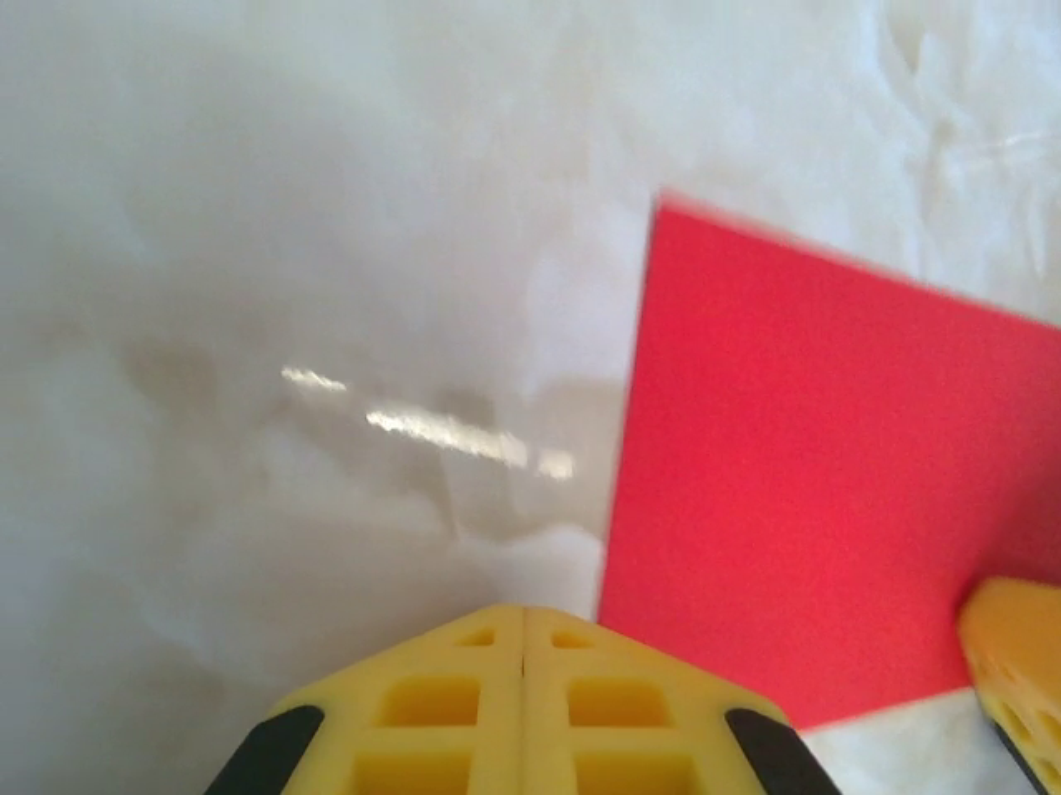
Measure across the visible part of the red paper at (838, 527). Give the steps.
Real span ≈ 9.4 cm
Edge pixels: (811, 724), (875, 275)
Span in pixels = √((875 - 811)² + (724 - 275)²) = 454 px
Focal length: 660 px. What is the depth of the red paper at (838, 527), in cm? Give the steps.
Distance = focal length × real span / span in pixels = 660 × 9.4 / 454 = 13.7 cm
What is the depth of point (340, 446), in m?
0.083
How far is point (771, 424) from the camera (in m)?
0.120
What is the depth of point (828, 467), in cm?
12.9
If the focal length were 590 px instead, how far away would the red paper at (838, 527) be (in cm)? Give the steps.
Distance = focal length × real span / span in pixels = 590 × 9.4 / 454 = 12.2 cm
